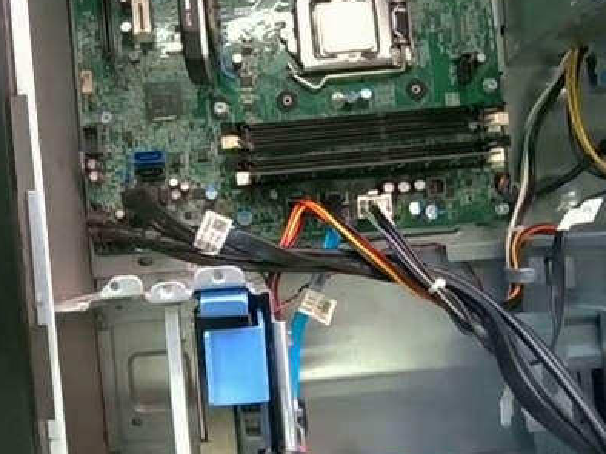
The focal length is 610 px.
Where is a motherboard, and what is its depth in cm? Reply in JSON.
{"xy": [288, 40], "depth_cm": 35.1}
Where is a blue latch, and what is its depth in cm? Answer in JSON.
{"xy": [236, 350], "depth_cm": 21.2}
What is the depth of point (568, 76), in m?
0.336
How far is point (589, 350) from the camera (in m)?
0.353
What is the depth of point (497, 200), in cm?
35.2
